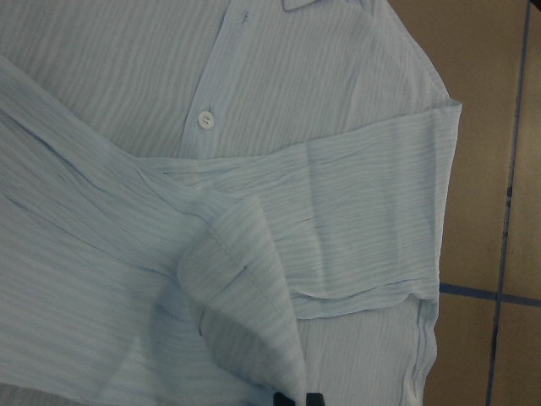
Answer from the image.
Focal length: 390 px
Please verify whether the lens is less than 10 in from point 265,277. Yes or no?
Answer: yes
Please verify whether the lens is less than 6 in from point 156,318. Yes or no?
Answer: no
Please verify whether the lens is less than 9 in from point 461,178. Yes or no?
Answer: no
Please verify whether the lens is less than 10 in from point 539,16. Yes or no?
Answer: no
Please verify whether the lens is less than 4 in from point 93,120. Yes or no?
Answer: no
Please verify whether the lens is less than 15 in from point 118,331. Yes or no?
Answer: yes
